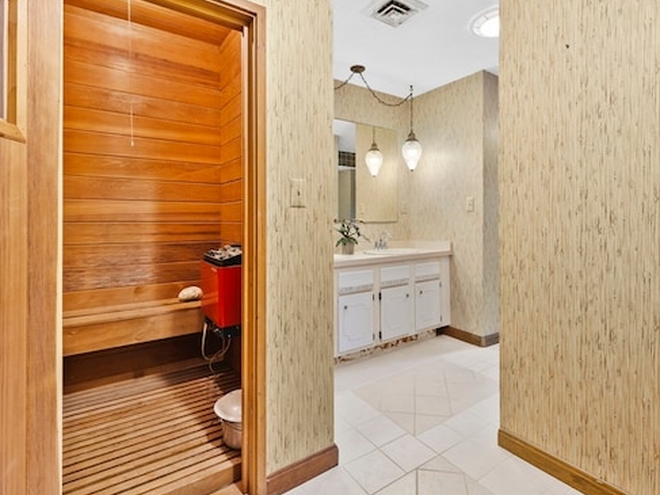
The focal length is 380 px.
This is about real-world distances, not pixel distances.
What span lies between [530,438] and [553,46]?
1.84 meters

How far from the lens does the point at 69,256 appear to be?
2.49 metres

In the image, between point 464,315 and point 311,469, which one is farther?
point 464,315

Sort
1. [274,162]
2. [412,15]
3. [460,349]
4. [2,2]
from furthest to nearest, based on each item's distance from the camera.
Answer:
[460,349], [412,15], [274,162], [2,2]

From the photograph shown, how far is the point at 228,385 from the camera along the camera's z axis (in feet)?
8.56

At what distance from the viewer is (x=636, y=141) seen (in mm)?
1337

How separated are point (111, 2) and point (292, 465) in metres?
2.70

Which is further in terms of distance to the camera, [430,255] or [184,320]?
[430,255]

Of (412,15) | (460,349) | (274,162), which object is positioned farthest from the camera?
(460,349)

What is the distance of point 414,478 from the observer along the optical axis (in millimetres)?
1738

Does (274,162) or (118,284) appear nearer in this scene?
(274,162)

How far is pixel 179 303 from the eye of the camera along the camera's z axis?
2.63 meters

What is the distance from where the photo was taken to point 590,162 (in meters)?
1.49

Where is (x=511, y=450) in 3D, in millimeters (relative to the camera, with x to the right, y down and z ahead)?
(910, 1010, 1856)

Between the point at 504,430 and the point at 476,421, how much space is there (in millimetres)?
278

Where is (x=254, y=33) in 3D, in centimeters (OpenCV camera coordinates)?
(-30, -86, 154)

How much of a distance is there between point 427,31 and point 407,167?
5.19 ft

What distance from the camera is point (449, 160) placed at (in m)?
3.54

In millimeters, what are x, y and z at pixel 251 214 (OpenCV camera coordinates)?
(-313, -136, 1603)

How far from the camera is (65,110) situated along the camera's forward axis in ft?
7.99

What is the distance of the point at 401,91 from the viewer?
12.0ft

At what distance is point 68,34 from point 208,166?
3.47 ft

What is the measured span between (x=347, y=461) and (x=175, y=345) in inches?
63.5
